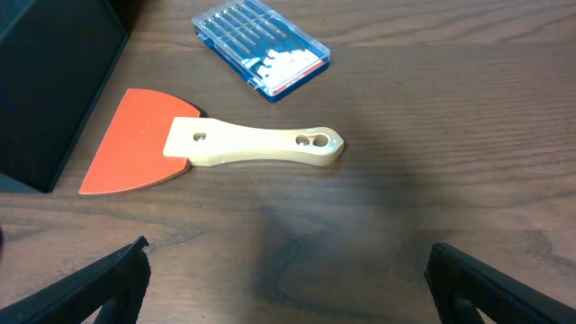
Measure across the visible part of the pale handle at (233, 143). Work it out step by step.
True size ≈ 13.0 cm
Edges: (166, 140), (343, 148)
Size in the image = √((343 − 166)² + (148 − 140)²) = 177 px
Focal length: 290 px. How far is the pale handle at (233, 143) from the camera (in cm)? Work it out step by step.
Distance from the camera = focal length × true size / size in the image = 290 × 13.0 / 177 = 21.3 cm
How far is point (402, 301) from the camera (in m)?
0.169
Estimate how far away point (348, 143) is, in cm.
22.5
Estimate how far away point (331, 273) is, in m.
0.179
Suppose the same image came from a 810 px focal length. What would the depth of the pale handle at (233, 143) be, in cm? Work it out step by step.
Distance from the camera = focal length × true size / size in the image = 810 × 13.0 / 177 = 59.5 cm
